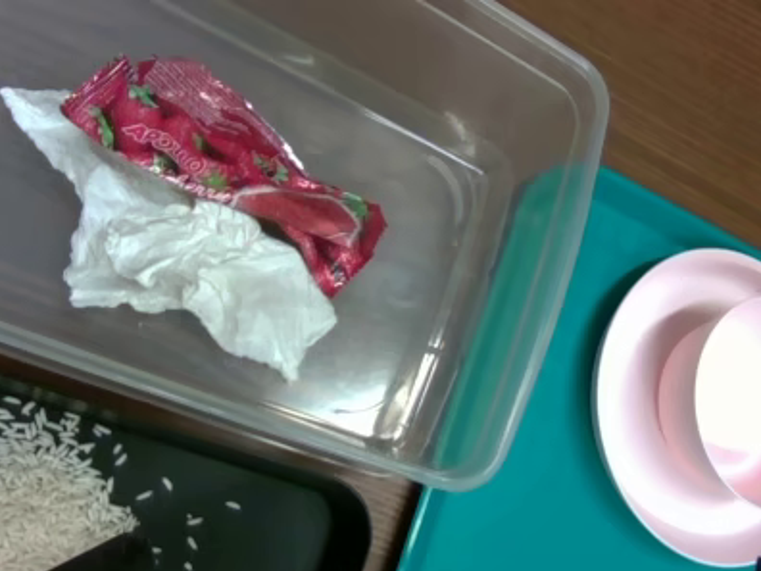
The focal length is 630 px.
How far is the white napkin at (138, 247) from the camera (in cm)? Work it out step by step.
Real size ≈ 5.8 cm
Edges: (99, 306), (178, 190)
Size in the image = √((178 - 99)² + (306 - 190)²) = 140 px
Distance from the camera = focal length · real size / size in the image = 630 · 5.8 / 140 = 26.1 cm
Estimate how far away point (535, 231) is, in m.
0.282
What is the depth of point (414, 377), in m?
0.326
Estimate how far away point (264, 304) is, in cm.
28.0
